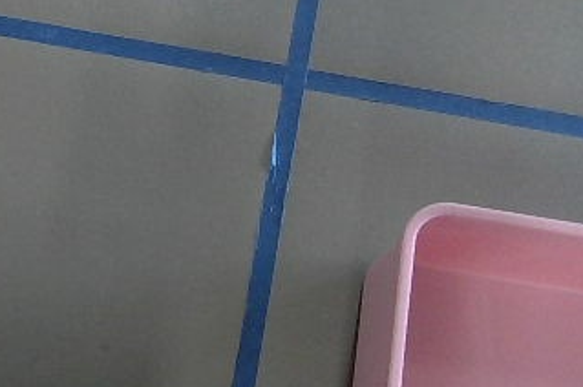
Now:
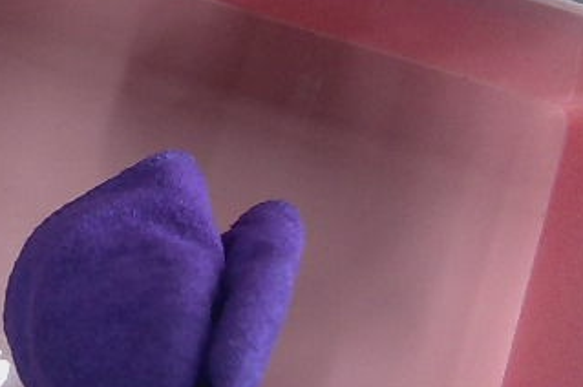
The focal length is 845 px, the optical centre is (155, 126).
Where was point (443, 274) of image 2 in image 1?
out of view
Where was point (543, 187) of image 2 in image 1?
out of view
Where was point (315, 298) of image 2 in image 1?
out of view
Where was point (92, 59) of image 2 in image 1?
out of view
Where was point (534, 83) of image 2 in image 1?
out of view
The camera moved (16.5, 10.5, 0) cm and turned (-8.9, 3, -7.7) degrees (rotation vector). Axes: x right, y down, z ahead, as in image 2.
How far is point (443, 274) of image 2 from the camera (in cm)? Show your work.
Same point in image 1: out of view, so can't triangulate
Estimated depth ~ 38.1 cm
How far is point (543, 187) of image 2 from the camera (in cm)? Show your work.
Same point in image 1: out of view, so can't triangulate
Estimated depth ~ 38.6 cm
